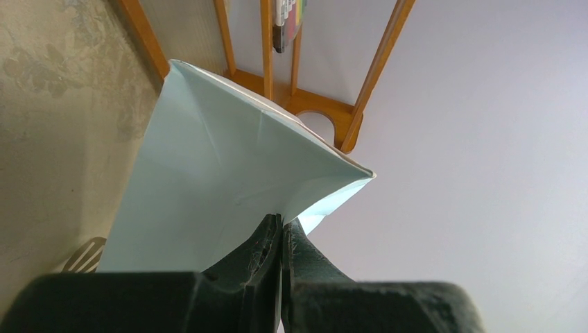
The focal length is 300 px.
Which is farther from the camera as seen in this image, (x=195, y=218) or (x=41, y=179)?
(x=41, y=179)

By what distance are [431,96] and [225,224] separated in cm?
54.2

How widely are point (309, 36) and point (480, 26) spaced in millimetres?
300

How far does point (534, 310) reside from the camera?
70.9 cm

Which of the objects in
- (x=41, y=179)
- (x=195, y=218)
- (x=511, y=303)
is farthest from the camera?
(x=511, y=303)

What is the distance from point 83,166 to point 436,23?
581 millimetres

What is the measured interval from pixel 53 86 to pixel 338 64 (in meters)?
0.451

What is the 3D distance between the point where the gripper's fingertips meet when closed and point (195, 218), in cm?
4.7

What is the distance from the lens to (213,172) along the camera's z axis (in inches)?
5.86

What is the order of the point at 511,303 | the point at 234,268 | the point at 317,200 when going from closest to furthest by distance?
the point at 234,268, the point at 317,200, the point at 511,303

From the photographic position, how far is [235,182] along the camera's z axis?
0.480 feet

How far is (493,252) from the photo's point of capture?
2.205 ft

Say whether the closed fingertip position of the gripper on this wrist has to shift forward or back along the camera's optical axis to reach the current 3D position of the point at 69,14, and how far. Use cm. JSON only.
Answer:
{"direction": "forward", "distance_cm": 11.8}

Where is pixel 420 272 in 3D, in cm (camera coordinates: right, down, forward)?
(30.3, 25.5, 73.3)

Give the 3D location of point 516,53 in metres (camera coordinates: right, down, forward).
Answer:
(0.387, -0.205, 0.522)

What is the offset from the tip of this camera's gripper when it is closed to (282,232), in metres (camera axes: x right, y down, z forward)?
(0.001, 0.000, -0.033)

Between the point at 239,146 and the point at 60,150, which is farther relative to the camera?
the point at 60,150

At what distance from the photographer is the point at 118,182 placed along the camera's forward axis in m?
0.402

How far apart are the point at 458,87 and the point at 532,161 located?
0.216 metres

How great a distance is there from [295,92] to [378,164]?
9.18 inches

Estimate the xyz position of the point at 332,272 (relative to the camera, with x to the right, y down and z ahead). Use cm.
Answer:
(0.9, 2.7, 7.8)

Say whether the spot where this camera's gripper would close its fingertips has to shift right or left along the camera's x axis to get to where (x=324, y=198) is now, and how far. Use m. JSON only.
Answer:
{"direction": "right", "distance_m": 0.019}

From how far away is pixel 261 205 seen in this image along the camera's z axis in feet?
0.472

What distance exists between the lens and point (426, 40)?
1.759 ft

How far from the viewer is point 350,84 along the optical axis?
592mm

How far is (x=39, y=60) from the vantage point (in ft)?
0.831

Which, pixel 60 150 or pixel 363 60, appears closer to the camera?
pixel 60 150
